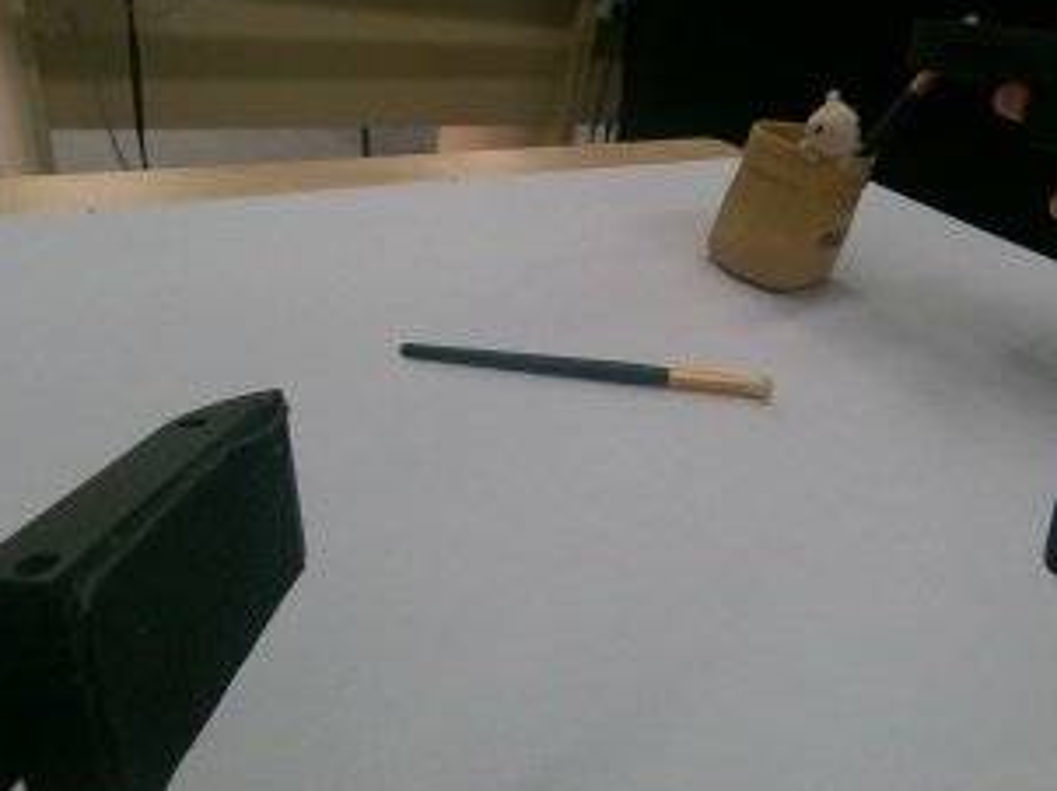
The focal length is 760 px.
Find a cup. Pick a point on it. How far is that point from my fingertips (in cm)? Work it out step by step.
Where the fingertips would meet: pixel (659, 459), depth ≈ 11.4 cm
Cup: pixel (785, 211), depth ≈ 40.8 cm
Ahead = object depth - fingertip depth = 40.8 - 11.4 = 29.4 cm
Right of the fingertips ≈ 9.3 cm
Down from the fingertips ≈ -11.4 cm
Total distance = √(ahead² + right² + down²) = √(29.4² + 9.3² + (-11.4)²) = 32.9 cm
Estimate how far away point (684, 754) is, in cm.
18.4
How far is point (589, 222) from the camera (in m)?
0.466
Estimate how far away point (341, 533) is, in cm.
22.0
